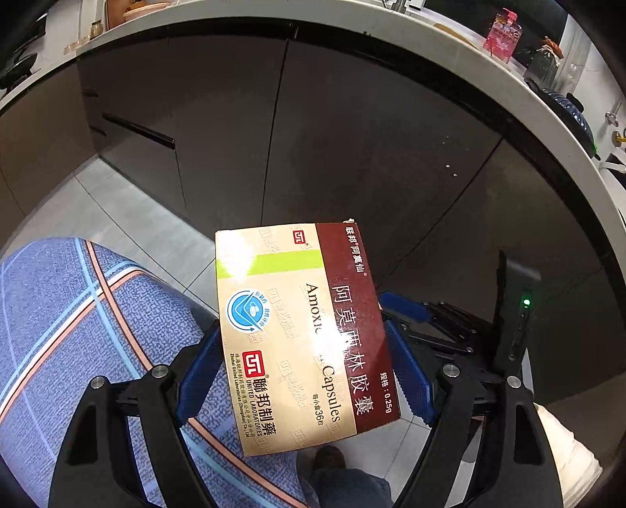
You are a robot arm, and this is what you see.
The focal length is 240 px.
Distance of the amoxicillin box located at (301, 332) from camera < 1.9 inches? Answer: No
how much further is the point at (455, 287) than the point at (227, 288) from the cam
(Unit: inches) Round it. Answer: 13
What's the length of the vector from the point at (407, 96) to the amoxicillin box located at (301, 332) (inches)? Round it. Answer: 13
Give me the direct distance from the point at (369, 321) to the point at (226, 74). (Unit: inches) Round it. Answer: 19
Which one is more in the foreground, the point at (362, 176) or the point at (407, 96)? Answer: point at (407, 96)
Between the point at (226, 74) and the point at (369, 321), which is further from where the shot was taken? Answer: point at (226, 74)
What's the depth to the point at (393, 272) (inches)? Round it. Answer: 19
